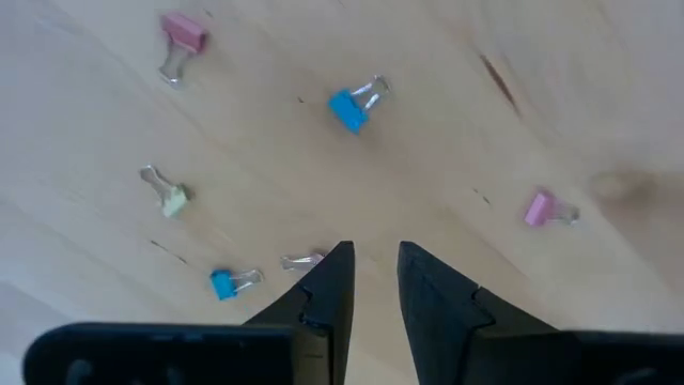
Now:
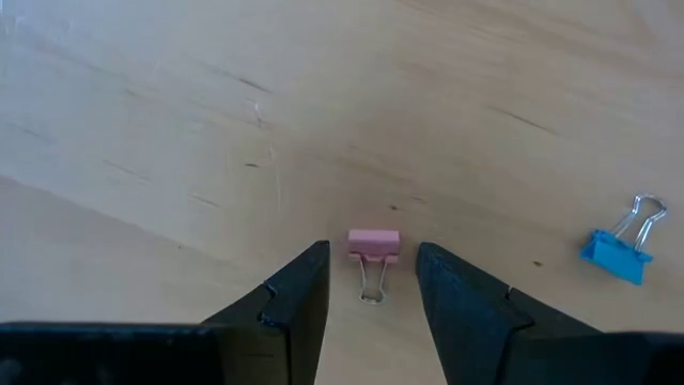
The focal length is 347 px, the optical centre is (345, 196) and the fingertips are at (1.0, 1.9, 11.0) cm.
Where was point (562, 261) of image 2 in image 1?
[316, 103]
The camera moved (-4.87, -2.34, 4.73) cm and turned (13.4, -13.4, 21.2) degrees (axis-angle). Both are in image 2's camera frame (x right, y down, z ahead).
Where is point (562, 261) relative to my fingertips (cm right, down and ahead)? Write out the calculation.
Match in image 1: (316, 103)
Lens distortion: small
Corrected for the turn = (316, 103) rotated by (-13.4, 13.4, -21.2) degrees = (380, 186)
Shift in x = 380 - 562 = -182 px
Pixels from centre = 380 - 345 = 35 px
Depth = (focal length * move right - pixels from centre * move ahead) / shift = (347 * (-4.87) - 35 * 4.73) / (-182) = (-1689.89 - 165.55) / (-182) = -1855.44 / (-182) = 10.2 cm
Right of the camera = (x - centre x) * depth / focal length = (562 - 345) * 10.2 / 347 = 6.4 cm
Down from the camera = (y - centre y) * depth / focal length = (261 - 196) * 10.2 / 347 = 1.9 cm
Offset = (right, down, depth) - fingertips = (6.4, 1.9, 10.2) - (1.0, 1.9, 11.0) = (5.4, 0.0, -0.8) cm
If I closed now, would that point be between the fingertips? no
